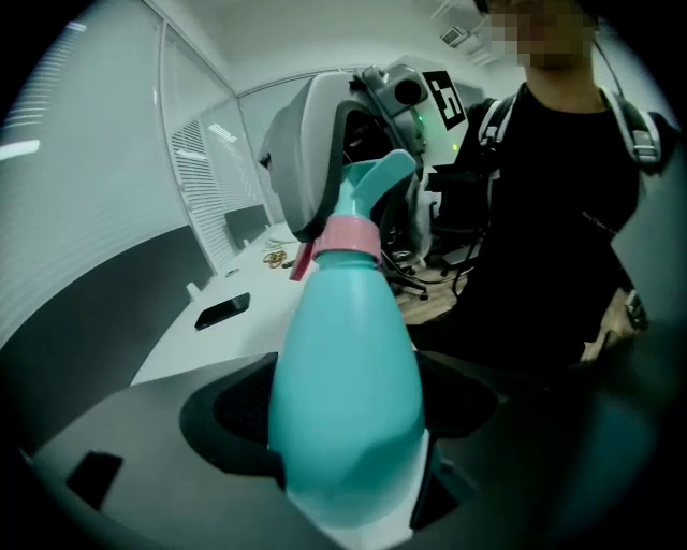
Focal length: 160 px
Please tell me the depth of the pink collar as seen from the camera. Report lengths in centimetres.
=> 8.3cm
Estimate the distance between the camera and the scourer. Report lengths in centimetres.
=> Can't see any scourer
